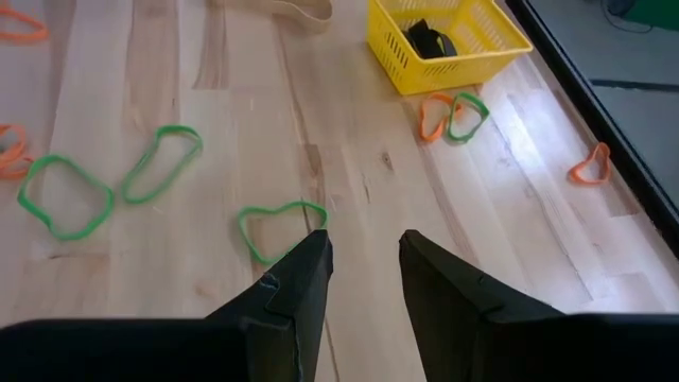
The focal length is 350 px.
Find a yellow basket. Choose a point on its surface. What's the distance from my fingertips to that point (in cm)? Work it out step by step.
Where the fingertips would meet: pixel (371, 246), depth ~ 10.9 cm
Yellow basket: pixel (489, 41), depth ~ 39.3 cm
Forward = object depth - fingertip depth = 39.3 - 10.9 = 28.4 cm
Right of the fingertips ~ 16.3 cm
Down from the fingertips ~ -18.6 cm
Distance = sqrt(forward**2 + right**2 + down**2) = sqrt(28.4**2 + 16.3**2 + (-18.6)**2) = 37.7 cm
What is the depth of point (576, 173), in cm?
36.1
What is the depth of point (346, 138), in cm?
31.5
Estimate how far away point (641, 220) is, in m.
0.354
